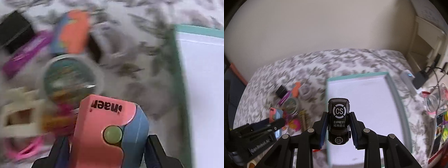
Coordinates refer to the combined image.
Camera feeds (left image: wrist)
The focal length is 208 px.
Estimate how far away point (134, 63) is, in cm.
26.7
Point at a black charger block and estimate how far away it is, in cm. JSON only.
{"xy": [13, 32], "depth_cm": 23.9}
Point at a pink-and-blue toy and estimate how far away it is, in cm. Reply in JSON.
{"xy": [105, 153], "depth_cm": 10.6}
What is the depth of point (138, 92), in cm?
25.3
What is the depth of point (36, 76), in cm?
24.8
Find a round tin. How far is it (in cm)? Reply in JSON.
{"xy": [69, 77], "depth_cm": 22.3}
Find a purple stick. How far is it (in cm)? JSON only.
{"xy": [26, 55], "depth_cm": 24.7}
